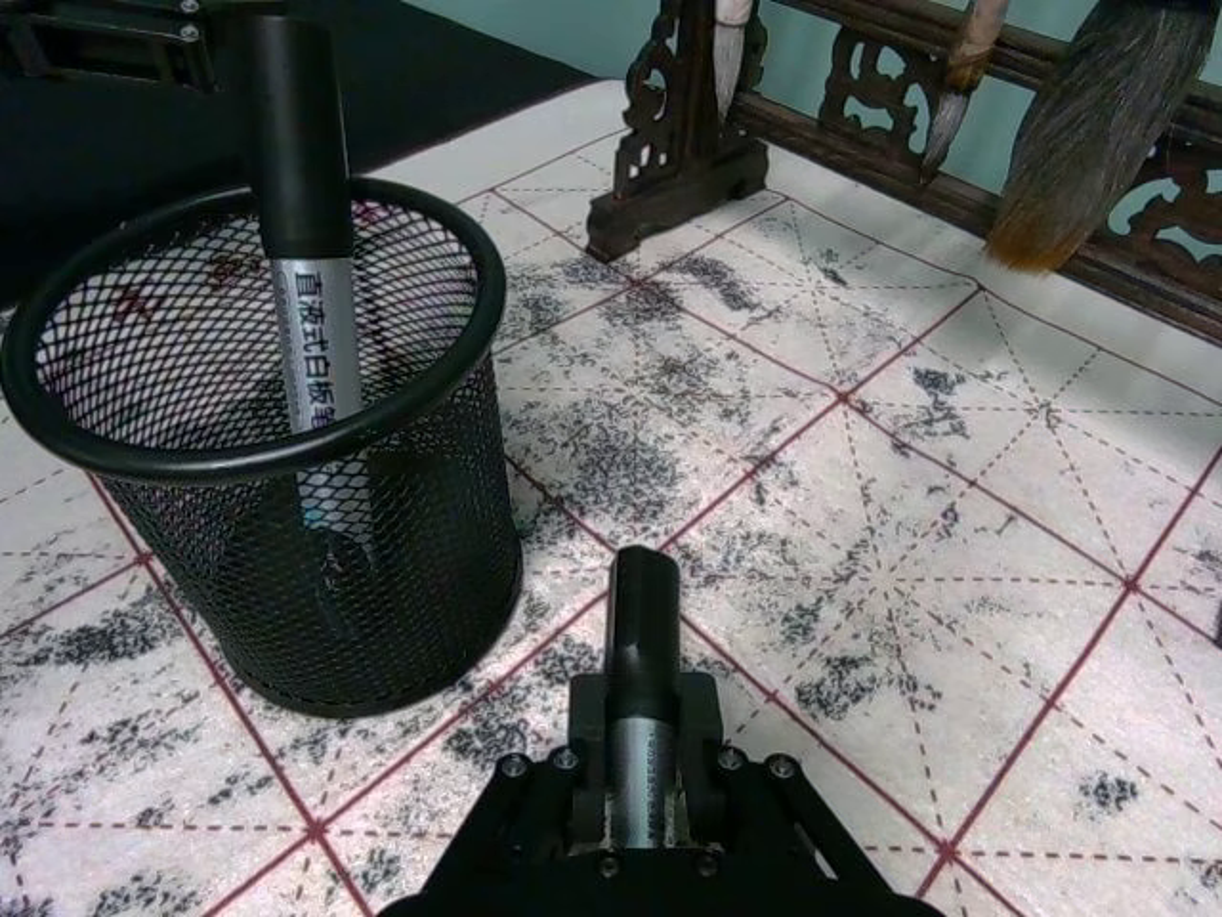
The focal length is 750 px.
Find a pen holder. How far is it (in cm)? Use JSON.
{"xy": [142, 358], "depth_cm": 17.1}
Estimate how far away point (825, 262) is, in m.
0.320
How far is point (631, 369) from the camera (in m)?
0.273
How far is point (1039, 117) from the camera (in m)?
0.190
